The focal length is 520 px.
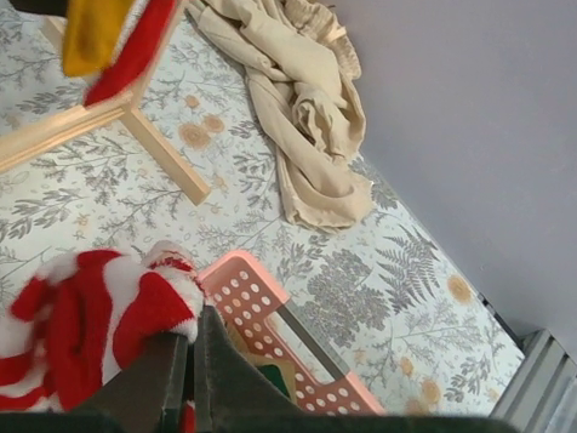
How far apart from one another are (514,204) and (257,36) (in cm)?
41.6

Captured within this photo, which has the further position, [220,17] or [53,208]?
[220,17]

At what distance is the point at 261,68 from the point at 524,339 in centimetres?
53.2

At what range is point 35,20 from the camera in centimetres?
57.4

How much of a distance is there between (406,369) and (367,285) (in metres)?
0.10

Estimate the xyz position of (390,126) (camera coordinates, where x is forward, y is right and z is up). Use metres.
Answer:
(0.825, 0.149, 0.133)

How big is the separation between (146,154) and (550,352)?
0.61m

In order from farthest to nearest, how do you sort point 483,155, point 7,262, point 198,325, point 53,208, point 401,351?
point 483,155 > point 401,351 > point 53,208 > point 7,262 > point 198,325

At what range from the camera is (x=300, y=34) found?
76.8cm

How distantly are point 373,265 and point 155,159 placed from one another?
300mm

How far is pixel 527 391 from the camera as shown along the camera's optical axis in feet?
2.31

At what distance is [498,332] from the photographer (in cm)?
74.1

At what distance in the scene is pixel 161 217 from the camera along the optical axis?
0.53 metres

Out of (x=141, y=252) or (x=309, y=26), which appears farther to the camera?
(x=309, y=26)

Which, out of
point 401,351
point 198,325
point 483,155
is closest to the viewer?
point 198,325

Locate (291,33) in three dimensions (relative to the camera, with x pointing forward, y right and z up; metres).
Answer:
(0.744, 0.001, 0.252)

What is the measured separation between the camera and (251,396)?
0.08 metres

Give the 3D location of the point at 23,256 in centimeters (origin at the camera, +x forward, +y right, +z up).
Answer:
(42.4, -23.1, -3.4)

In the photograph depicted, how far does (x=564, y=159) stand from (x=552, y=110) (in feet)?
0.21

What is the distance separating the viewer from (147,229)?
513 mm

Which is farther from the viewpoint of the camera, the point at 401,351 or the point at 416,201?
the point at 416,201

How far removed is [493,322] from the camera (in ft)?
2.46

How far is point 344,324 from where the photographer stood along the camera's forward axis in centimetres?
59.5
